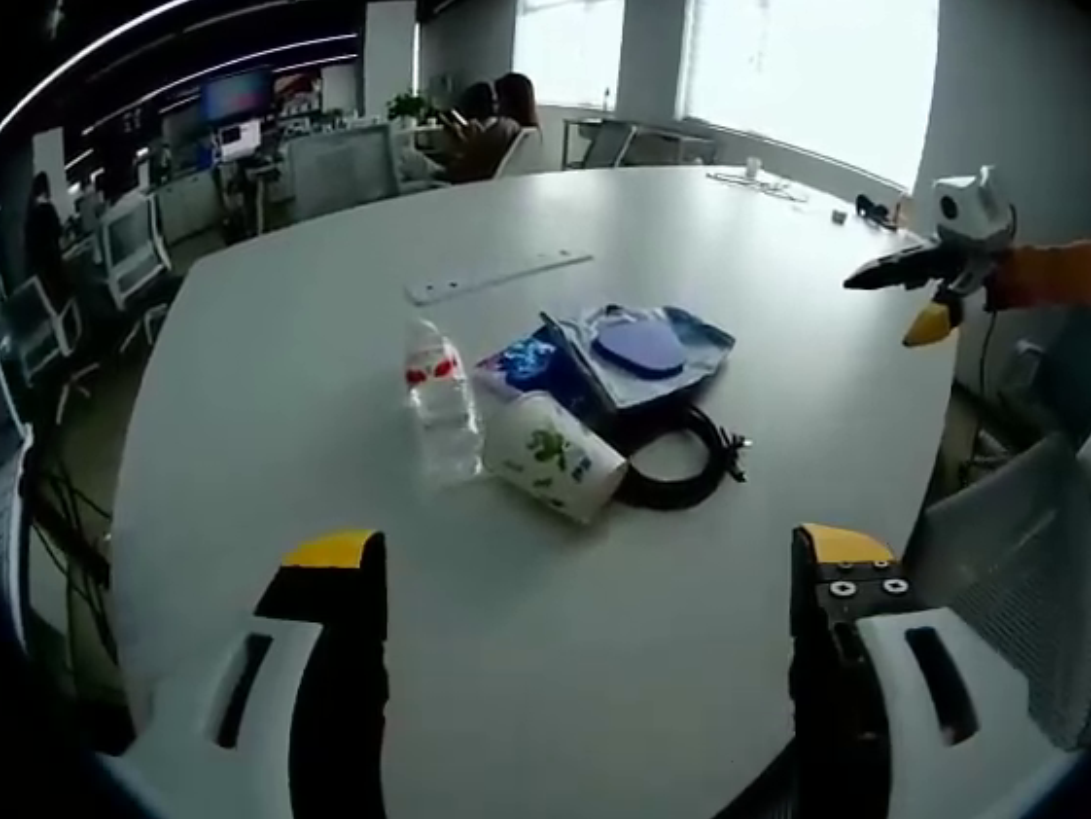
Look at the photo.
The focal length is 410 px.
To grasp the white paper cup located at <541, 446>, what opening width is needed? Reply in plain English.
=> Something like 5.9cm.
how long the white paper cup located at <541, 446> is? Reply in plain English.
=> 9.5cm end to end.
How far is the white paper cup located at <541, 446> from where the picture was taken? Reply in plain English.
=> Somewhere near 25.8cm.
